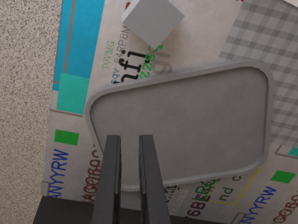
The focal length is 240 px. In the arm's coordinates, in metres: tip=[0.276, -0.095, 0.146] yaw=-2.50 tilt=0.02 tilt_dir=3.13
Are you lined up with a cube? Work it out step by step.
Cube: at (151, 16)
Spot straight below the gripper: (126, 35)
Offset right in the picture ≈ 0.027 m
Offset up in the picture ≈ 0.035 m
Picture right, in the arm's axes = (cos(yaw), sin(yaw)) = (cos(-2.50), sin(-2.50)) = (-0.801, -0.598)
Picture up, in the arm's axes = (-sin(yaw), cos(yaw)) = (0.598, -0.801)
Move = offset right · picture right + offset up · picture up = 0.027 · (-0.801, -0.598) + 0.035 · (0.598, -0.801) = (-0.001, -0.044) m
New position = tip + move = (0.276, -0.095) + (-0.001, -0.044) = (0.275, -0.139) m
Length of the move = √((-0.001)² + (-0.044)²) = 0.044 m
Lined up (within 0.02 m)? 0.044 ≥ 0.02, so no
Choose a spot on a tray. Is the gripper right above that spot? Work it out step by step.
Tray: at (188, 121)
Spot straight below the gripper: (126, 35)
Offset right in the picture ≈ 0.097 m
Offset up in the picture ≈ -0.136 m
Picture right, in the arm's axes = (cos(yaw), sin(yaw)) = (cos(-2.50), sin(-2.50)) = (-0.801, -0.598)
Picture up, in the arm's axes = (-sin(yaw), cos(yaw)) = (0.598, -0.801)
Move = offset right · picture right + offset up · picture up = 0.097 · (-0.801, -0.598) + (-0.136) · (0.598, -0.801) = (-0.159, 0.051) m
New position = tip + move = (0.276, -0.095) + (-0.159, 0.051) = (0.117, -0.044) m
Length of the move = √((-0.159)² + 0.051²) = 0.167 m
Lined up (within 0.02 m)? 0.167 ≥ 0.02, so no
